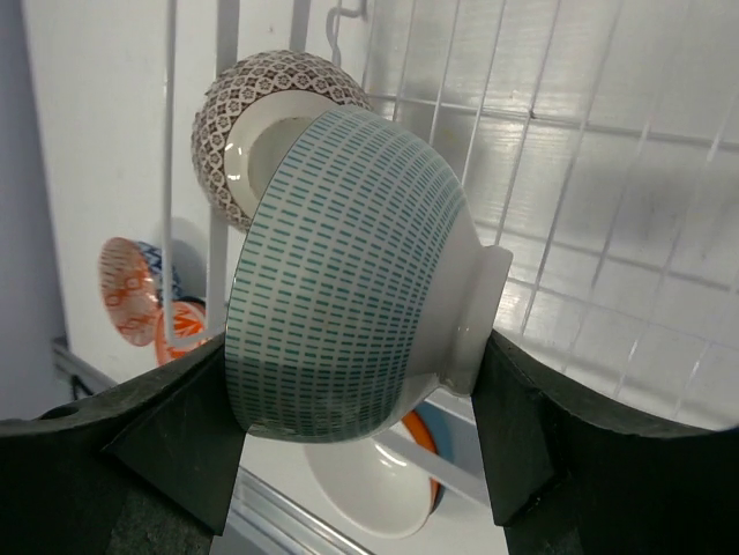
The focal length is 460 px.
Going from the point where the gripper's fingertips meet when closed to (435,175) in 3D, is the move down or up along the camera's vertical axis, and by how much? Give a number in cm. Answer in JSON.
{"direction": "up", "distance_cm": 4.6}

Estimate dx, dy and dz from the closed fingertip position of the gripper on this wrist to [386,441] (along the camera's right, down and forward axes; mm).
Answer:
(9, 69, 90)

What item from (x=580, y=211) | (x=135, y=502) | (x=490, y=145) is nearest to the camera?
(x=135, y=502)

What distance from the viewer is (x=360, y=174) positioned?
0.112 m

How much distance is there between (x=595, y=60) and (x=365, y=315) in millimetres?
218

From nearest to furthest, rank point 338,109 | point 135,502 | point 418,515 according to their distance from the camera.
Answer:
point 135,502 → point 338,109 → point 418,515

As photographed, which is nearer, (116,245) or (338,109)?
(338,109)

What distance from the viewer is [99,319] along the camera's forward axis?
0.665 meters

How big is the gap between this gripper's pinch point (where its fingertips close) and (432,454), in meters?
0.118

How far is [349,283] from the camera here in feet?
0.351

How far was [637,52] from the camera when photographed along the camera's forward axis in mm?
230

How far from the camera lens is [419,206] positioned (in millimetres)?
116

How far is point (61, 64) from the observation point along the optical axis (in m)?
0.583

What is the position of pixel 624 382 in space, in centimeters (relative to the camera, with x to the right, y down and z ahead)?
(14.4, 6.3, 26.4)

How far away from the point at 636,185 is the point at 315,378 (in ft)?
0.708

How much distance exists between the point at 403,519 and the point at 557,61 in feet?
1.019

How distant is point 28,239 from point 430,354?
0.832 meters

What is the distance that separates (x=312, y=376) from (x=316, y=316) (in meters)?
0.015

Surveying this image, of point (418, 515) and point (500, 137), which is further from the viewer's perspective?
point (418, 515)

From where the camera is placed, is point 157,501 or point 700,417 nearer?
point 157,501

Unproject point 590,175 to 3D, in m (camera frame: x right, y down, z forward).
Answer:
(0.119, -0.056, 0.253)

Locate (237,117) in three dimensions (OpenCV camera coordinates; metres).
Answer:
(-0.069, -0.078, 0.223)

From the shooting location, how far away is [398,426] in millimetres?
300

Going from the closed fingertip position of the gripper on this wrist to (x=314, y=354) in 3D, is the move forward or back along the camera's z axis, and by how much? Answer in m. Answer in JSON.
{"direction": "back", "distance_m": 0.043}

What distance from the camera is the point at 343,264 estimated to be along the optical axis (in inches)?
4.20

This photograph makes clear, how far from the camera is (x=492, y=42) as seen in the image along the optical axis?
27.0cm

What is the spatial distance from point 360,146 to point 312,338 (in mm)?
50
